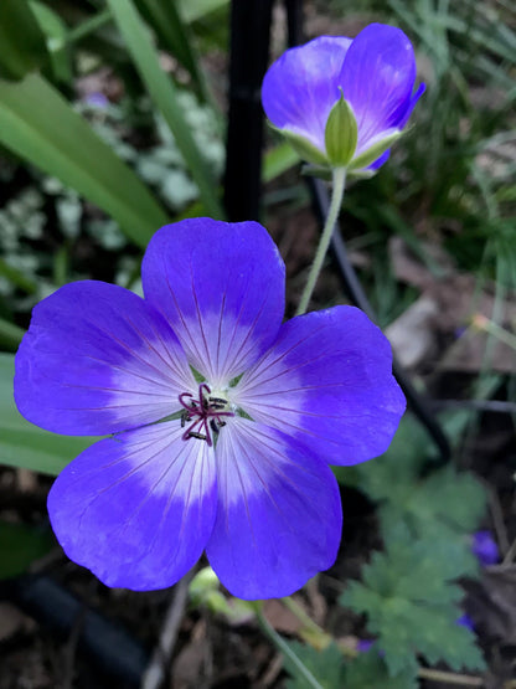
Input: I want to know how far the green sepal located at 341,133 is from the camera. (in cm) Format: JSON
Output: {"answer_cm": 15}
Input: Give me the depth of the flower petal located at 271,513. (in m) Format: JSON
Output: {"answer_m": 0.14}
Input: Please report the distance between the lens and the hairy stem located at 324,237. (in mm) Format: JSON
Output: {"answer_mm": 139}
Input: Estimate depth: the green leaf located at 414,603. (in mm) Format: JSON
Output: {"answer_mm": 198}
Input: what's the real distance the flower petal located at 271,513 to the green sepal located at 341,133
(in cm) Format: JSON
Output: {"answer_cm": 6}
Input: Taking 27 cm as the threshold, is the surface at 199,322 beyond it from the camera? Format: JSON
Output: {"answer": false}
